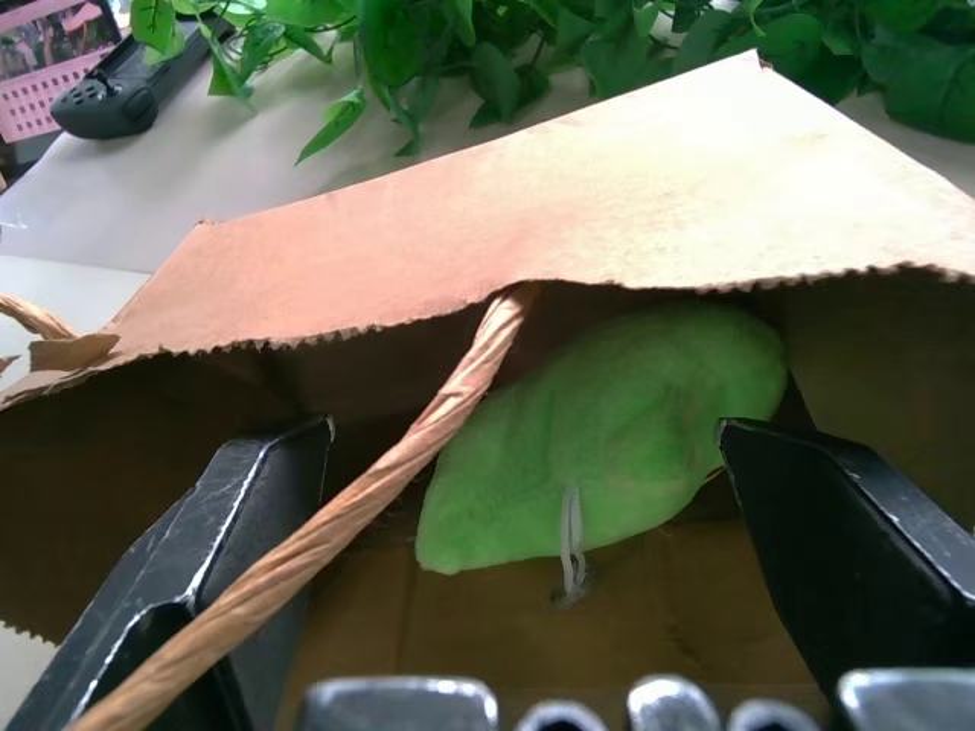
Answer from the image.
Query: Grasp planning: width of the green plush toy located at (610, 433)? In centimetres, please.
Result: Roughly 4.5 centimetres.
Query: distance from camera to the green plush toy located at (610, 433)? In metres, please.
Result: 0.132 metres.
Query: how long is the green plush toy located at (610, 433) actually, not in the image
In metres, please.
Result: Around 0.088 metres long.
